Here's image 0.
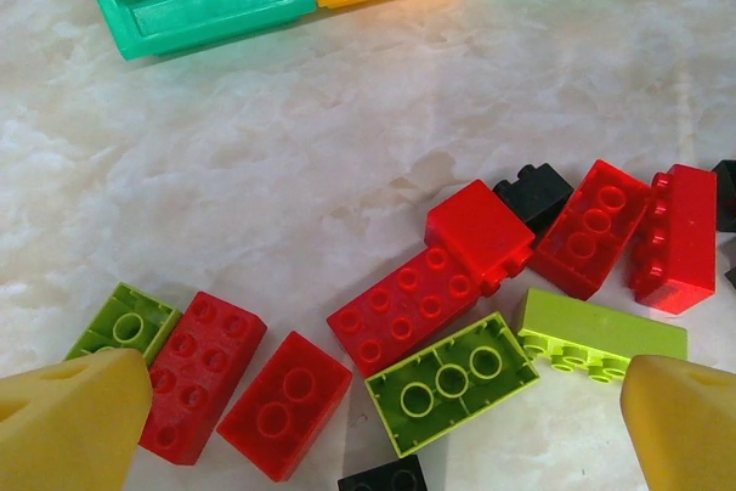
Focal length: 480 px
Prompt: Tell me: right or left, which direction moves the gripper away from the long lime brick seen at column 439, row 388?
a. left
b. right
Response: a. left

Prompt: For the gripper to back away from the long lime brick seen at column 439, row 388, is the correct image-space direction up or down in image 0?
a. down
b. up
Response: b. up

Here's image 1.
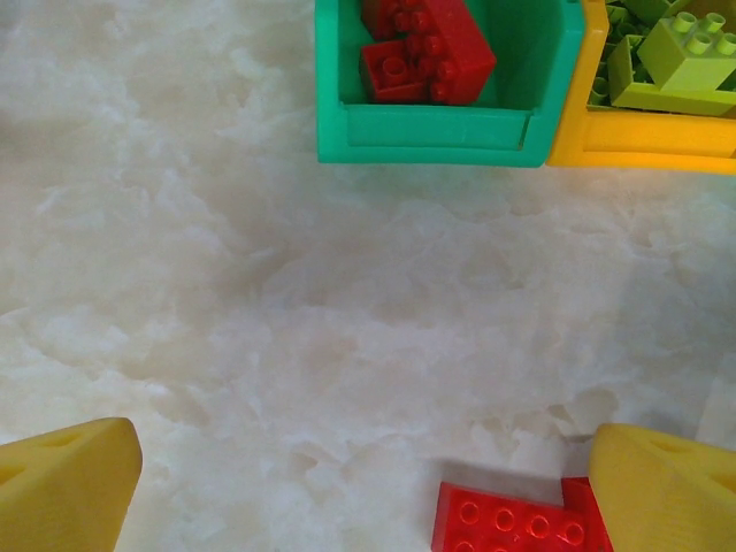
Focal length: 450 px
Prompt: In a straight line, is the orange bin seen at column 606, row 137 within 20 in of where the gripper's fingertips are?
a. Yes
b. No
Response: a. Yes

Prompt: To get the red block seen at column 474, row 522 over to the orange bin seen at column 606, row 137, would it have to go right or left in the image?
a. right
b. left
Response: a. right

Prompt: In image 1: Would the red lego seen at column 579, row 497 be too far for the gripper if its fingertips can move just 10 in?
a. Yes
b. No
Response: b. No

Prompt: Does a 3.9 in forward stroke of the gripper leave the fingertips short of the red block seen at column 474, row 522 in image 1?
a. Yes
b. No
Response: b. No

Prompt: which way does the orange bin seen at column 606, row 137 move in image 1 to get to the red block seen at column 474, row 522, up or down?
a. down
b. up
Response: a. down

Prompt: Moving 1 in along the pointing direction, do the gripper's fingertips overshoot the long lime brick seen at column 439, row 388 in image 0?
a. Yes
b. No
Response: b. No

